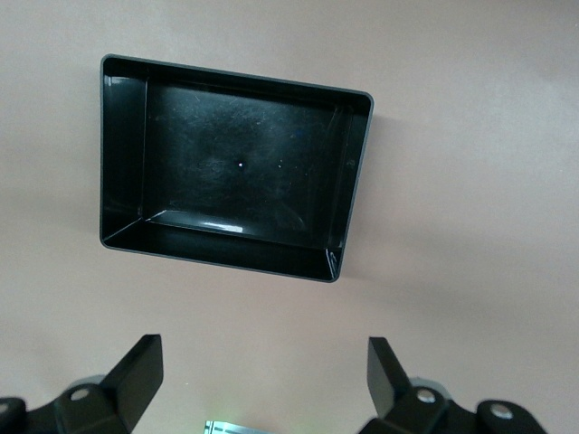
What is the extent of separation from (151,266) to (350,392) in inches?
16.11

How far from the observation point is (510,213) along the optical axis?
52.6 cm

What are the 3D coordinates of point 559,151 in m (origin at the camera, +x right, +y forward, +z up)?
(0.387, 0.501, 0.097)

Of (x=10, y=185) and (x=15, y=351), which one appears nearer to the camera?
(x=10, y=185)

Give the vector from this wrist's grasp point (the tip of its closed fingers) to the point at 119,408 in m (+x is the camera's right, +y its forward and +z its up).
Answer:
(-0.045, -0.052, -0.002)

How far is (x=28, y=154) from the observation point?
535mm

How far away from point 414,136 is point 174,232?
1.251 ft

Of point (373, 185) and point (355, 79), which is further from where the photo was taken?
point (373, 185)

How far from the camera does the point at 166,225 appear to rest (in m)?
0.549

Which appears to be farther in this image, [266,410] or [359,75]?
[266,410]

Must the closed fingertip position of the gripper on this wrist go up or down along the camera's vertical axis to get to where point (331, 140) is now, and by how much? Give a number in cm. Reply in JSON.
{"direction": "up", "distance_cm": 17.3}

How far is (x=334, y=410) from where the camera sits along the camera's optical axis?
2.060 feet

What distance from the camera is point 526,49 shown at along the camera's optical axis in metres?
0.470

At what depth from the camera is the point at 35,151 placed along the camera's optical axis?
534mm

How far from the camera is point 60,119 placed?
1.707ft

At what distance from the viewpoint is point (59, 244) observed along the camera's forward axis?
570 millimetres

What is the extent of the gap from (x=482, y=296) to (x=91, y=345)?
2.206ft

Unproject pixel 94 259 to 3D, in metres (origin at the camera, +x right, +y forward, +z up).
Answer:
(-0.325, 0.574, -0.067)

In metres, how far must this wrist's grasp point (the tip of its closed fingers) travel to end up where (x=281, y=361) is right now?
0.481

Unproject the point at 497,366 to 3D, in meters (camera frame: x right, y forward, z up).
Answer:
(0.350, 0.591, -0.253)

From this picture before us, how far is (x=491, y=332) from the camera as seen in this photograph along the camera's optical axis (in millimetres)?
576

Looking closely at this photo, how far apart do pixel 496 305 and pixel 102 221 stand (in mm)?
602

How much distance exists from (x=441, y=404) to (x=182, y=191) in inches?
19.49

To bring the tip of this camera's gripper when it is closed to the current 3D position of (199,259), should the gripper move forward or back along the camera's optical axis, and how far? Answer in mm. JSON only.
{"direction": "forward", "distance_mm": 287}

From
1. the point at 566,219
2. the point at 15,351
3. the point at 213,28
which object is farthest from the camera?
the point at 15,351

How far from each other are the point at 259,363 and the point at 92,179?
409 millimetres

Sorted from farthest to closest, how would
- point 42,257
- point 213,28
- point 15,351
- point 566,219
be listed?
point 15,351, point 42,257, point 566,219, point 213,28
